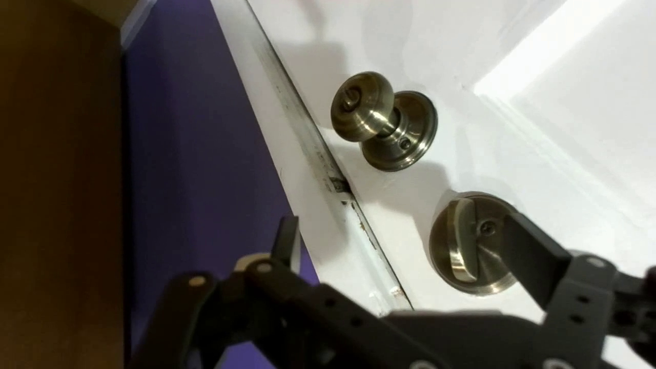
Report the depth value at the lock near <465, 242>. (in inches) 8.8 inches.
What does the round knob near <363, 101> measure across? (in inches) 1.8 inches.
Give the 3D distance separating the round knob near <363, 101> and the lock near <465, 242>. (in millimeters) 114 millimeters.
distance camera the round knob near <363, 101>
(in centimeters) 25.8 centimeters.
